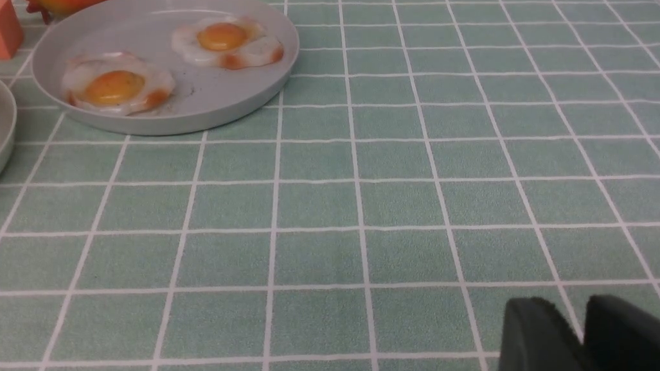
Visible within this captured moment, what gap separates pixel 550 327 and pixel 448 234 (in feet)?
0.71

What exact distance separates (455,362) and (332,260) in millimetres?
80

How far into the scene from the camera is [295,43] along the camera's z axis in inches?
17.51

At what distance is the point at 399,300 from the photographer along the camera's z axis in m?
0.28

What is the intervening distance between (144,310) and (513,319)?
0.22m

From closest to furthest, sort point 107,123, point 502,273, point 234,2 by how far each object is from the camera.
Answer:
point 502,273, point 107,123, point 234,2

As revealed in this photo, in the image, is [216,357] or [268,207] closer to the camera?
[216,357]

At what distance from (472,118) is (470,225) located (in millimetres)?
102

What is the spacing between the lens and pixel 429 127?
385 mm

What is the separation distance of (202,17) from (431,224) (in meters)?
0.29

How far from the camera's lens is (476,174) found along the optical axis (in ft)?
1.14

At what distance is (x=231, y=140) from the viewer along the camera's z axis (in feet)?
1.24

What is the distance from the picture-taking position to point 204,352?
0.852 ft

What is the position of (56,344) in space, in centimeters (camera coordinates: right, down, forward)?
(-12.3, 7.2, 26.4)

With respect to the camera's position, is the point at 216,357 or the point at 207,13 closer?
the point at 216,357

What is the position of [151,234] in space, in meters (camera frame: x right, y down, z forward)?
(-0.096, 0.027, 0.315)

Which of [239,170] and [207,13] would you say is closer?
[239,170]

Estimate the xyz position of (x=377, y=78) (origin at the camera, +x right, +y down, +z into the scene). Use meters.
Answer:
(0.035, -0.079, 0.431)

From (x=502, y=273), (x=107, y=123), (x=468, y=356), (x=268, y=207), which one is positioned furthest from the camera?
(x=107, y=123)

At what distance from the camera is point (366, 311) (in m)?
0.27

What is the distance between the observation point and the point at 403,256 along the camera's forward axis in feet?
0.98

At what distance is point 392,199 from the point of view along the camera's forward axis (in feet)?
1.09

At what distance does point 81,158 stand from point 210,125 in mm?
81
